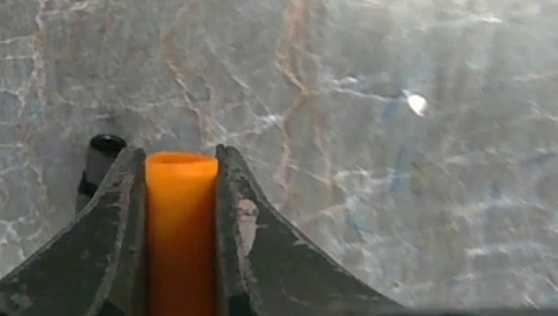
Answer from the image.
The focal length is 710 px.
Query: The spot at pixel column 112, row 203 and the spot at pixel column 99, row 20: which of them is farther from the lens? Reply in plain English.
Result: My answer is the spot at pixel column 99, row 20.
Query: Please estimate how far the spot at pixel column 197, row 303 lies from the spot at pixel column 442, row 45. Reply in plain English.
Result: The distance is about 0.078 m.
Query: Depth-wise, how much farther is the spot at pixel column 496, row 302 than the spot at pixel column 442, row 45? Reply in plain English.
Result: 0.037 m more distance.
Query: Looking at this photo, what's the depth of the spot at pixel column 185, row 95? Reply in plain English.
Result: I'd estimate 0.159 m.
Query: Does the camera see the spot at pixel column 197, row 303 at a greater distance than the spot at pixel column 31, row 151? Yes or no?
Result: no
